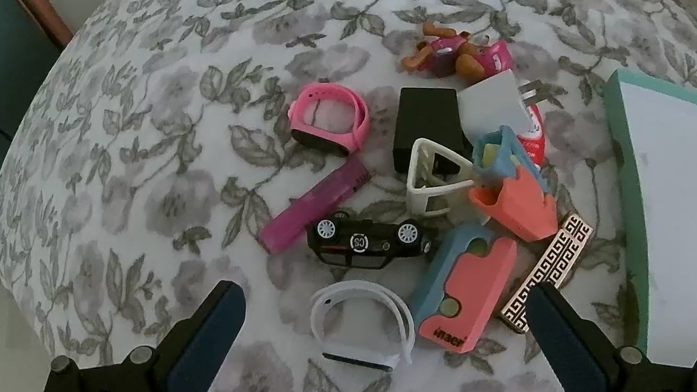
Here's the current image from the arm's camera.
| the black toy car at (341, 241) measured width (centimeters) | 2.6 |
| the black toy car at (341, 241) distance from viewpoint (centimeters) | 17.3 |
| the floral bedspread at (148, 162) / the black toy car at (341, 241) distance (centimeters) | 20.3 |
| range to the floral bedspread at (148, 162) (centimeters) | 24.0 |
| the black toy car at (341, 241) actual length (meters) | 0.065 |
